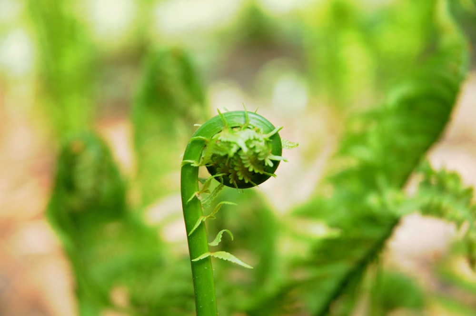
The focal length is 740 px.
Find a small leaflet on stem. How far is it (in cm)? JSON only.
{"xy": [223, 257], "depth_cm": 23.3}
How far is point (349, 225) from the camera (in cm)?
32.2
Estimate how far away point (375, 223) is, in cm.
31.7
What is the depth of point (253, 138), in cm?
22.6
